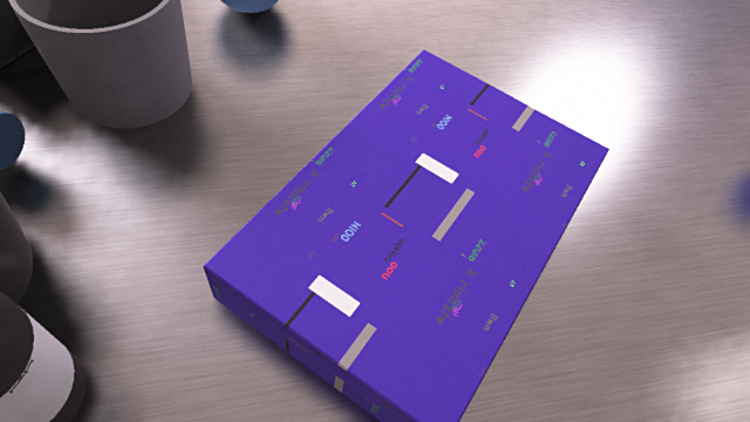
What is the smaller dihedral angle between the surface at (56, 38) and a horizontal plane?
Roughly 88°
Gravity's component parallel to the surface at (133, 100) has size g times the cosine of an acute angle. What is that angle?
Roughly 4°
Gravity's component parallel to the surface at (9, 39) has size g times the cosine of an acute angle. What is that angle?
Roughly 5°
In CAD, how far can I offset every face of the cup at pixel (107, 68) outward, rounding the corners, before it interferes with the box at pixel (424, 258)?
Roughly 10 cm
